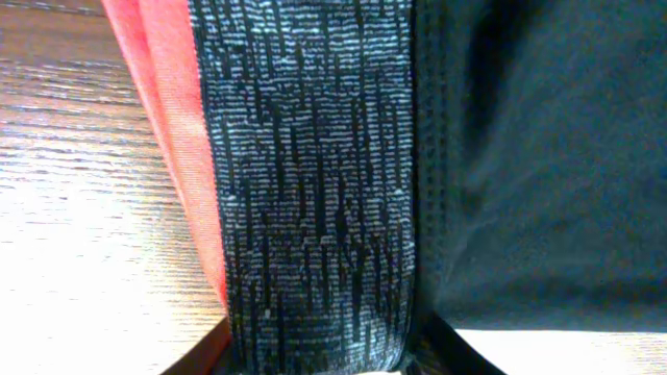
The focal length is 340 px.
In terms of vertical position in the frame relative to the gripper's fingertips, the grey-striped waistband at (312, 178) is further up.
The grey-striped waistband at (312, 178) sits 5 cm from the gripper's fingertips.
